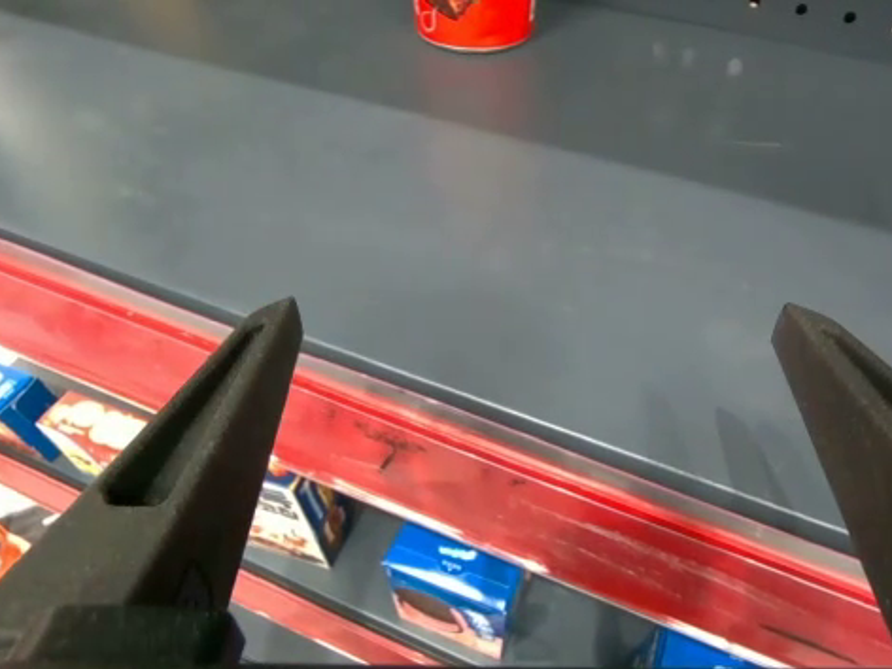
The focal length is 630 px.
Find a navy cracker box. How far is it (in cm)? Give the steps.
Position in the image: (456, 586)
Opposite edges: (384, 560), (513, 615)
Apparent size = √((513 - 384)² + (615 - 560)²) = 140 px
True size ≈ 9.2 cm
Depth = focal length · true size / apparent size = 630 · 9.2 / 140 = 41.4 cm
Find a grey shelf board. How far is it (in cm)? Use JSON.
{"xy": [545, 216], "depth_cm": 22.8}
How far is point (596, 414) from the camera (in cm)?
17.4
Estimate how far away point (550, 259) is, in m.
0.213
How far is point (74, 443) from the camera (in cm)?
50.6
